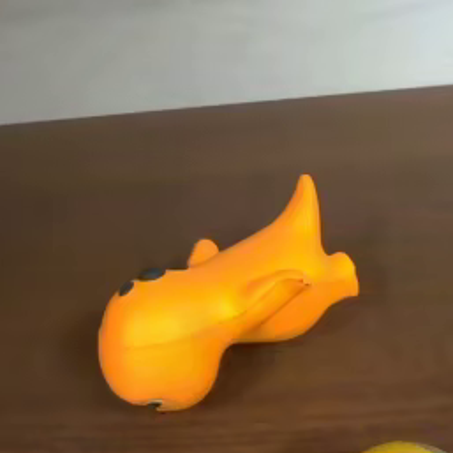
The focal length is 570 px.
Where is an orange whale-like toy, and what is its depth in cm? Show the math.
Pixel: (252, 291)
Opposite edges: (105, 376), (321, 246)
Size in the image = sqrt((321 - 105)**2 + (376 - 246)**2) = 252 px
True size ~ 12.8 cm
Distance from the camera = focal length * true size / size in the image = 570 * 12.8 / 252 = 29.0 cm
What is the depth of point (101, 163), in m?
0.552
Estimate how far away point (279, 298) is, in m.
0.283
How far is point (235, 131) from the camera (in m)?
0.573
